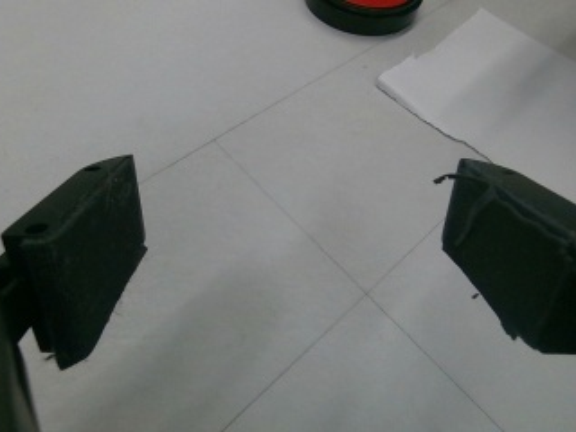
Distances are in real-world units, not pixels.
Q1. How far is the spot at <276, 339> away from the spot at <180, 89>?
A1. Roughly 126 mm.

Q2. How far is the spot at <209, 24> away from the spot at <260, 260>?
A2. Roughly 143 mm.

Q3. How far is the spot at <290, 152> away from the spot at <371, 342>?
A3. Roughly 87 mm.

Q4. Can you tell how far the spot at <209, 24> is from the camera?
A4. Roughly 213 mm.

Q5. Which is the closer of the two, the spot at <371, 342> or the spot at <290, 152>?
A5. The spot at <371, 342>.

